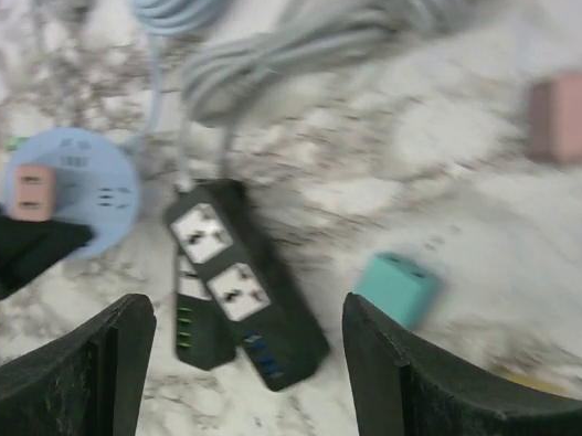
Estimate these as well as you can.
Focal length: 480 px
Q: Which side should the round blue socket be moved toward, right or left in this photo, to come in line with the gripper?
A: right
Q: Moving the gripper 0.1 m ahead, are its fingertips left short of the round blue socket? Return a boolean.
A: true
